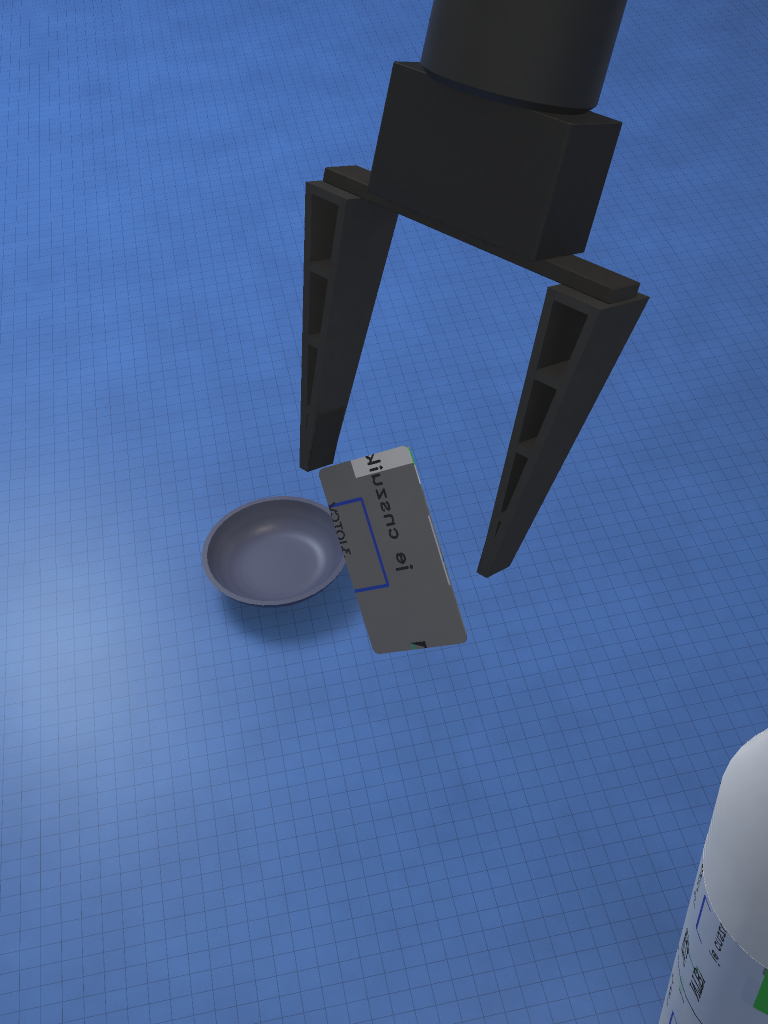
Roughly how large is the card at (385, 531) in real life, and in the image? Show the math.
Physical size ≈ 8.6 cm
Edges: (363, 457), (421, 648)
Apparent size = √((421 - 363)² + (648 - 457)²) = 200 px
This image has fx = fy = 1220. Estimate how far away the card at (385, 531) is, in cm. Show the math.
Distance from the camera = focal length × physical size / apparent size = 1220 × 8.6 / 200 = 52.5 cm
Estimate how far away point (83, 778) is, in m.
0.62
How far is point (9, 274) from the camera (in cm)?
93.9
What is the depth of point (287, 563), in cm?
70.7
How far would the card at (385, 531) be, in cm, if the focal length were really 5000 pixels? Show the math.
Distance from the camera = focal length × physical size / apparent size = 5000 × 8.6 / 200 = 215.0 cm
